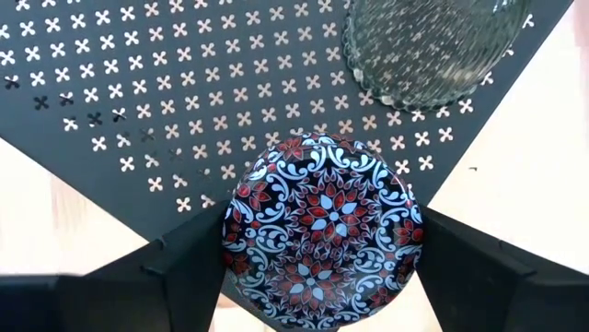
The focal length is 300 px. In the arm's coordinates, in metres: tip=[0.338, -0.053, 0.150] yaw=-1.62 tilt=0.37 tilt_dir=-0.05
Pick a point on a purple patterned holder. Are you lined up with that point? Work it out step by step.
Purple patterned holder: at (322, 231)
Where the gripper would land: (321, 216)
Gap right in the image ≈ -0.002 m
Gap up in the image ≈ -0.001 m
Image right, in the arm's axes = (cos(yaw), sin(yaw)) = (cos(-1.62), sin(-1.62)) = (-0.049, -0.999)
Image up, in the arm's axes = (-sin(yaw), cos(yaw)) = (0.999, -0.049)
Move = gap right × image right + gap up × image up = -0.002 × (-0.049, -0.999) + (-0.001) × (0.999, -0.049) = (-0.001, 0.002) m
Goal = tip + move = (0.338, -0.053) + (-0.001, 0.002) = (0.337, -0.051) m
Distance to move = √((-0.001)² + 0.002²) = 0.002 m
Lined up (within 0.02 m)? 0.002 < 0.02, so yes
